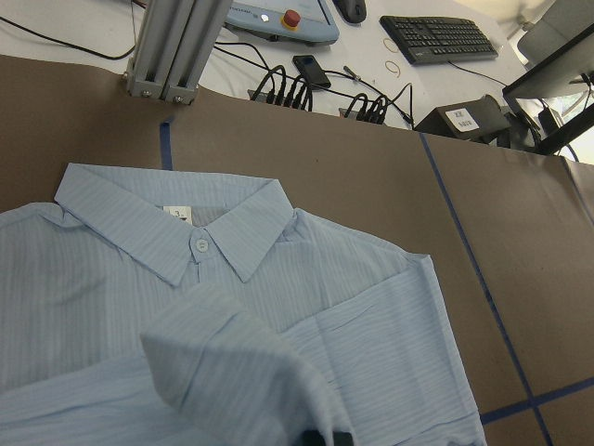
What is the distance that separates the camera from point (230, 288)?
15.41 inches

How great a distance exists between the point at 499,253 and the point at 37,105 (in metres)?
0.595

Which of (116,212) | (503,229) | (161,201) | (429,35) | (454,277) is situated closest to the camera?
(116,212)

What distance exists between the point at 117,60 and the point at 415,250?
1.552 ft

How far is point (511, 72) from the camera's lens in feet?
4.189

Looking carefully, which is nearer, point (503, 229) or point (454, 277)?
point (454, 277)

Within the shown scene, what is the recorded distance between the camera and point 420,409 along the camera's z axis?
0.423 m

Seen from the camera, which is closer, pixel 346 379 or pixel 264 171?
pixel 346 379

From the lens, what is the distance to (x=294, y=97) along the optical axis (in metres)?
0.688

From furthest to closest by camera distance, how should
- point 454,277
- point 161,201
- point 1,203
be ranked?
point 454,277, point 161,201, point 1,203

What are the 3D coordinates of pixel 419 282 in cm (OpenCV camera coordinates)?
(14.1, 6.5, 50.2)

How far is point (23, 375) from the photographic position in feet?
0.939

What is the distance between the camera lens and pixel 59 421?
0.283 m

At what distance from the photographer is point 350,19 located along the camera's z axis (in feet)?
3.090

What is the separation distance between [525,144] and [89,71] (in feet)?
3.031

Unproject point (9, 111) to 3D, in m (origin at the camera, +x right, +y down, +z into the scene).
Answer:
(-0.248, -0.099, 0.370)

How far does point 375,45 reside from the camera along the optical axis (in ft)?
3.155

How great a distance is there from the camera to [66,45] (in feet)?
1.850

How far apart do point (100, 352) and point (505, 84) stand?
1.253m

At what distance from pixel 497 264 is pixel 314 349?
341 millimetres

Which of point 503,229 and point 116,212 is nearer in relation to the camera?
point 116,212

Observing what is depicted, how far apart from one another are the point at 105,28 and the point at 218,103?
0.257 metres

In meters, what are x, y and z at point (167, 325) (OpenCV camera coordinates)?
(-0.078, 0.060, 0.258)
